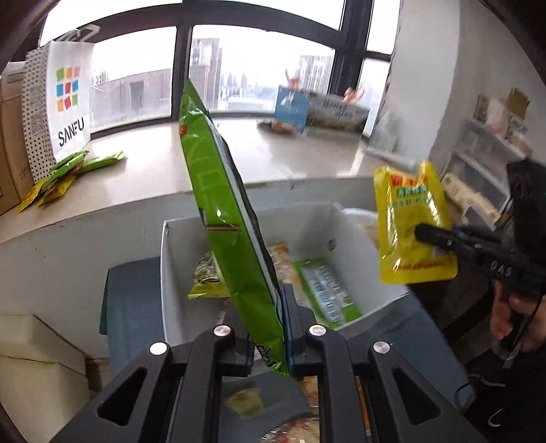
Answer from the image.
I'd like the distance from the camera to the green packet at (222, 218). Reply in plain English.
7 cm.
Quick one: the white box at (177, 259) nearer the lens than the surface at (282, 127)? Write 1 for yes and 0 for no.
1
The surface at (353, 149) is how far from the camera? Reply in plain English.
That's 64 cm.
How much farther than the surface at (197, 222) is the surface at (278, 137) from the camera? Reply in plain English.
Approximately 30 cm.
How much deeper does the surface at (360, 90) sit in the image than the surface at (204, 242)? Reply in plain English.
The surface at (360, 90) sits 32 cm further back.
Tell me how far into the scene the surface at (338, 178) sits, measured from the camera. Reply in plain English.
43 cm.
